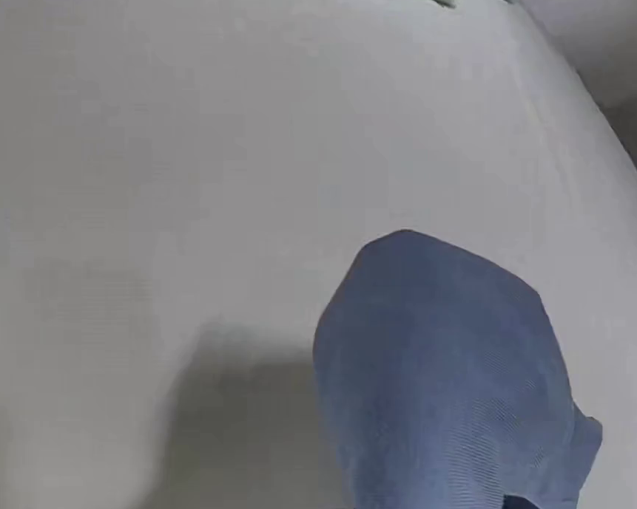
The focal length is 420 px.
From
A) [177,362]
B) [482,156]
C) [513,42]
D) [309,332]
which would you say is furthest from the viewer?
[513,42]

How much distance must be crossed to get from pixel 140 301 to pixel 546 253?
1.155 ft

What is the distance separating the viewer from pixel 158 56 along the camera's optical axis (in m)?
0.215

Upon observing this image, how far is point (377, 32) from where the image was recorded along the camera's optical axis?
14.13 inches

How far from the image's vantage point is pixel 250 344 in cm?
17.3

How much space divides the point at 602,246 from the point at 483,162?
27.1 centimetres

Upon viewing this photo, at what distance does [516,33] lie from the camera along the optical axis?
2.431 feet

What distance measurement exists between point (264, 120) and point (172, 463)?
178mm

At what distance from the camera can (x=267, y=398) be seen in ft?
0.542

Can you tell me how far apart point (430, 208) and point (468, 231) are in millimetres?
40

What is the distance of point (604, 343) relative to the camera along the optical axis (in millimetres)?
363

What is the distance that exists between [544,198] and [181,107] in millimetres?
383

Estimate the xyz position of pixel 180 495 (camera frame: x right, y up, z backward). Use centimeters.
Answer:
(-5.5, -8.0, -13.1)

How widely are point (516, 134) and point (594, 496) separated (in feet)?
1.326

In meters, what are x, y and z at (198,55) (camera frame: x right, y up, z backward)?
(-0.076, 0.114, -0.229)

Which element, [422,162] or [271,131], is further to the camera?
[422,162]

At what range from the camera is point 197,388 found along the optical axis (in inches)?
6.04

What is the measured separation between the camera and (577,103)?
82.5 centimetres

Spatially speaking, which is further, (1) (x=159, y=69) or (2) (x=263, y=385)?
(1) (x=159, y=69)

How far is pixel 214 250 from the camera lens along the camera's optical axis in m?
0.184

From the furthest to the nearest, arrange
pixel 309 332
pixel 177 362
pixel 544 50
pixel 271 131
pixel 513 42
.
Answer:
1. pixel 544 50
2. pixel 513 42
3. pixel 271 131
4. pixel 309 332
5. pixel 177 362

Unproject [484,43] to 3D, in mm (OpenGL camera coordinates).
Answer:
(221, 325, -553)

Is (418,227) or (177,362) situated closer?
(177,362)
